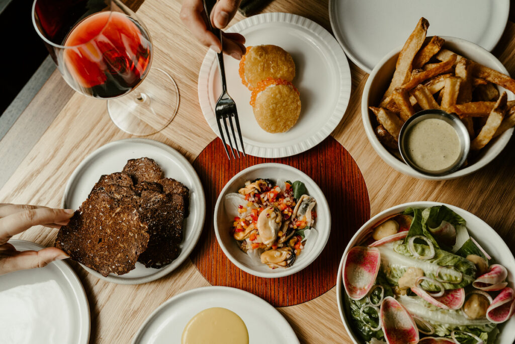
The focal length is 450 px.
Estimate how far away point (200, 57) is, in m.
0.53
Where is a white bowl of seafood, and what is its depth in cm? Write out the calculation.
Pixel: (271, 219)
Endpoints: (215, 206), (328, 234)
Size in the image = √((328 − 215)² + (234 − 206)²) = 116 px
Real size ≈ 12.3 cm
Distance from the camera = focal length × real size ÷ size in the image = 450 × 12.3 ÷ 116 = 47.7 cm
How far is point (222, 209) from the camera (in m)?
0.48
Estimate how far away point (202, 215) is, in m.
0.49
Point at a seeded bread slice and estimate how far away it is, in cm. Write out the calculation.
Pixel: (104, 235)
Endpoints: (60, 229), (148, 240)
Size in the image = √((148 − 60)² + (240 − 229)²) = 89 px
Real size ≈ 9.4 cm
Distance from the camera = focal length × real size ÷ size in the image = 450 × 9.4 ÷ 89 = 47.5 cm
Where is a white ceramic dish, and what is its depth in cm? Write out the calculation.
Pixel: (308, 81)
Endpoints: (202, 112), (346, 61)
Size in the image = √((346 − 202)² + (112 − 61)²) = 153 px
Real size ≈ 17.3 cm
Distance from the camera = focal length × real size ÷ size in the image = 450 × 17.3 ÷ 153 = 50.9 cm
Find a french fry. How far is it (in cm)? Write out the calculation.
Pixel: (407, 58)
Endpoints: (382, 106), (425, 18)
Size in the image = √((425 − 382)² + (106 − 18)²) = 98 px
Real size ≈ 9.3 cm
Distance from the camera = focal length × real size ÷ size in the image = 450 × 9.3 ÷ 98 = 42.7 cm
